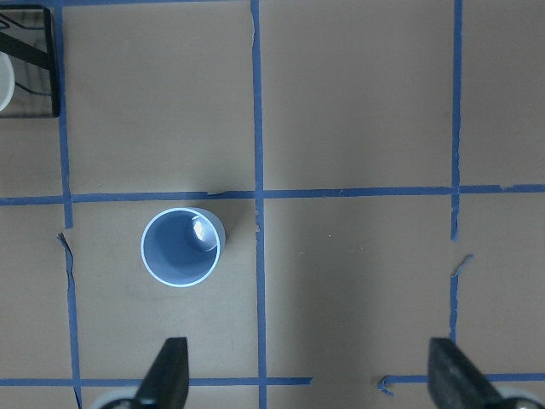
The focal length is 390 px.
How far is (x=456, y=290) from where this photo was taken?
0.490m

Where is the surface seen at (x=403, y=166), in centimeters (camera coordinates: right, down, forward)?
(15.6, -4.8, 48.1)

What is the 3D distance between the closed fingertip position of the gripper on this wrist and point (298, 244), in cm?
33.1

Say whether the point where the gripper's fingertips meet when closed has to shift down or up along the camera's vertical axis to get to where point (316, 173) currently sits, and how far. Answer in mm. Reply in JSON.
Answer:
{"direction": "up", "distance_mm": 98}

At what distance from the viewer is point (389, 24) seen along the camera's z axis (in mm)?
470

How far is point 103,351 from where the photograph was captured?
0.505 m

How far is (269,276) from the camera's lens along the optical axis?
495 millimetres

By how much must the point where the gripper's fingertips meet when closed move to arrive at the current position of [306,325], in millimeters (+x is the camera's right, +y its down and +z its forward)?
(28, 93, 337)

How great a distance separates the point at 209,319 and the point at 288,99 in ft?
0.954

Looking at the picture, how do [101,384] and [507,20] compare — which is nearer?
[507,20]

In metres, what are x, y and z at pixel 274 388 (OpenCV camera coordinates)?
(0.000, 0.232, 0.503)

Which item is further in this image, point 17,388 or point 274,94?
point 17,388

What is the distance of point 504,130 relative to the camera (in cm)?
47.6

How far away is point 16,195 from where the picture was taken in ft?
1.617

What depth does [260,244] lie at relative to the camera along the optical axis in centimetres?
49.2

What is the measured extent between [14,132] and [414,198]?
50.0 cm

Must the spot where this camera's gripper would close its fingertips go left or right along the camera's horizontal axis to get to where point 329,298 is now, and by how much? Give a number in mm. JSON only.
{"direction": "right", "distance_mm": 56}

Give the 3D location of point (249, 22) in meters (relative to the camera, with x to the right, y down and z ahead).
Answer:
(-0.031, -0.220, 0.473)

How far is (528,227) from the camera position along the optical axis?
482 millimetres

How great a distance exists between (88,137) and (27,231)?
0.142m

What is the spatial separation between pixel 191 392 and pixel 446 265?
1.183 ft

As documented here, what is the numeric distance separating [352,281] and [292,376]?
14.3 cm

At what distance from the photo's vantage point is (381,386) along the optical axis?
1.627ft

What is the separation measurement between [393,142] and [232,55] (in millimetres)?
221
